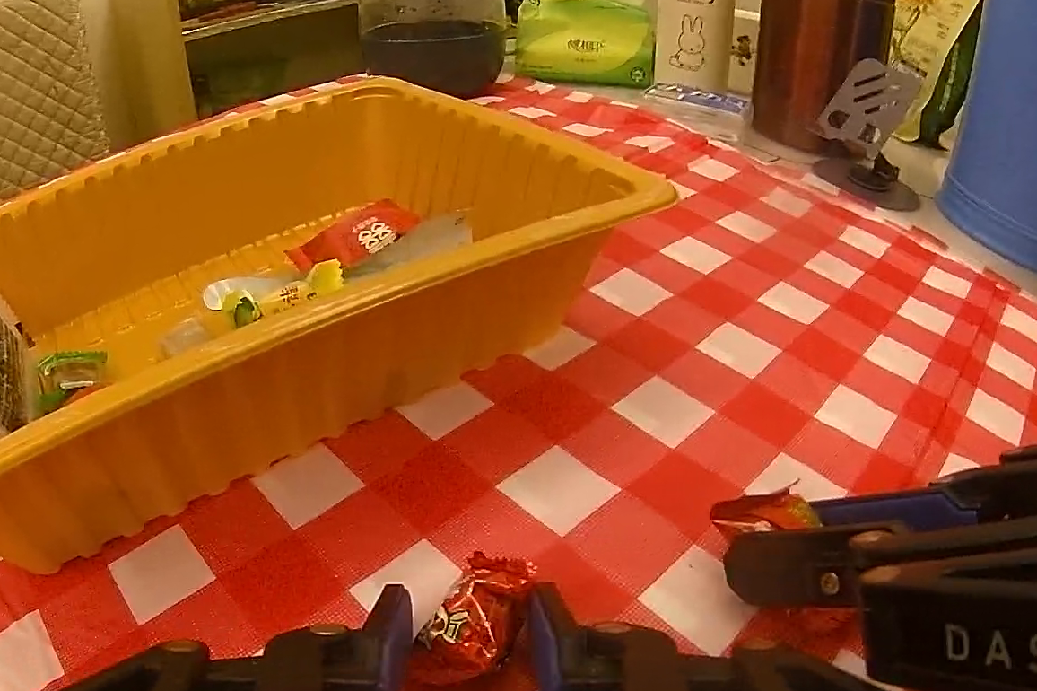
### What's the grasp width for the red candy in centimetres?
About 1.9 centimetres

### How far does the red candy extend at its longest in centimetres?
About 3.3 centimetres

